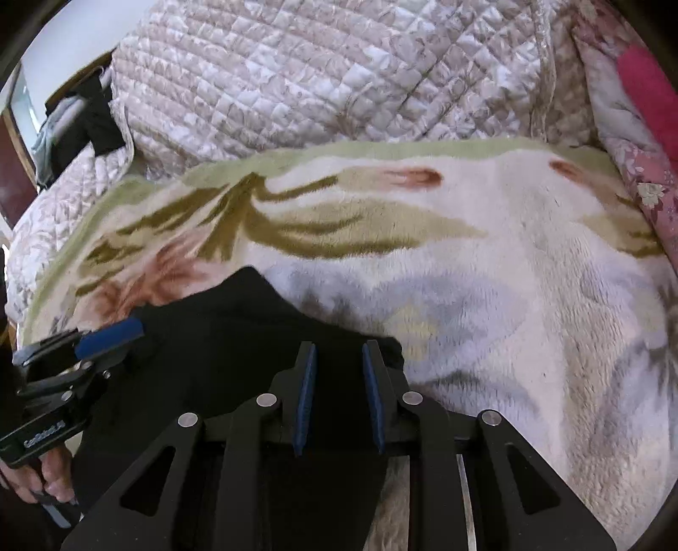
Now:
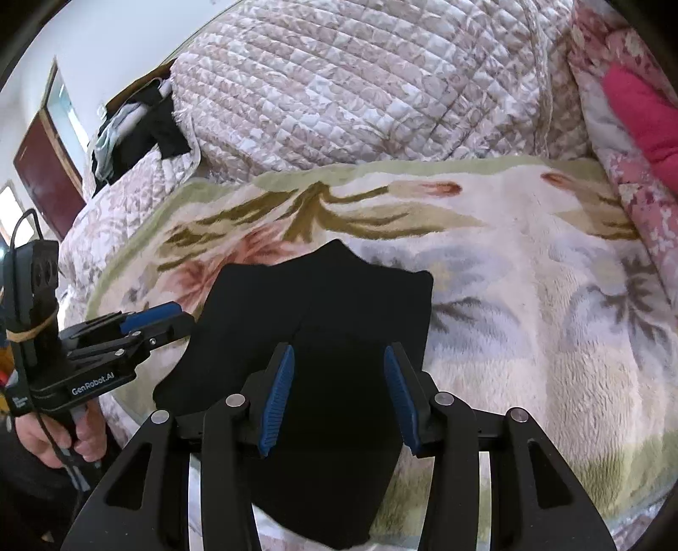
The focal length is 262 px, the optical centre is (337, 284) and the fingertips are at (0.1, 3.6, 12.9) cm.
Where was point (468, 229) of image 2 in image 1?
[459, 243]
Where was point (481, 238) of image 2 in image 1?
[478, 258]
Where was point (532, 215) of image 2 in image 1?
[549, 221]
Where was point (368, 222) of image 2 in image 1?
[306, 229]
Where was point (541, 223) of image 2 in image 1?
[565, 234]
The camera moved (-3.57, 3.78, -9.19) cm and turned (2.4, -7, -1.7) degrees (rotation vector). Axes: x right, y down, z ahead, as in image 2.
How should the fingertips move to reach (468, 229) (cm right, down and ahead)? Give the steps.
Match in image 1: (459, 243)
Lens distortion: too large to triangulate
Depth by eye: about 23.7 cm
Right of the camera: about 13.3 cm
Down from the camera: about -5.5 cm
From the fingertips = (right, down, depth) - fingertips = (13.3, -5.5, 23.7) - (0.1, 3.6, 12.9) = (13.2, -9.1, 10.8) cm
Between the fingers? no
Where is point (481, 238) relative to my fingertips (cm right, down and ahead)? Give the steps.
Match in image 1: (478, 258)
Lens distortion: too large to triangulate
Depth by eye: about 22.7 cm
Right of the camera: about 14.2 cm
Down from the camera: about -4.6 cm
From the fingertips = (right, down, depth) - fingertips = (14.2, -4.6, 22.7) - (0.1, 3.6, 12.9) = (14.1, -8.2, 9.8) cm
Between the fingers? no
